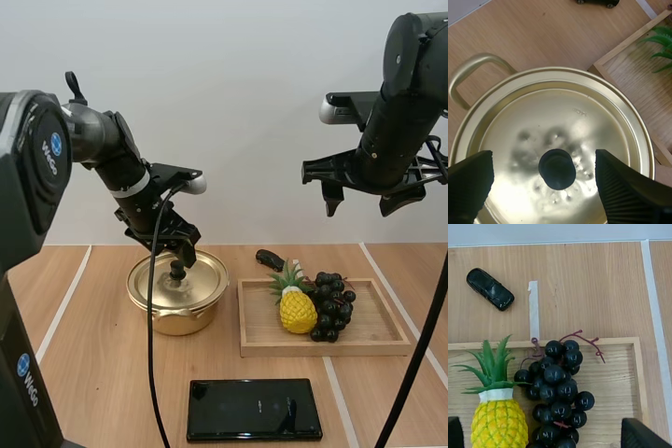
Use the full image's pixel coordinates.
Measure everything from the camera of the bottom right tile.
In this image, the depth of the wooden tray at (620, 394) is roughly 13.5 inches.
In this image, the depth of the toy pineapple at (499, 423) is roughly 11.0 inches.
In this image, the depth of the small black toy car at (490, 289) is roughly 14.7 inches.
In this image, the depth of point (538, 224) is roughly 15.0 inches.
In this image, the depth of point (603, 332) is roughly 14.8 inches.
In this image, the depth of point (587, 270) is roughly 15.9 inches.
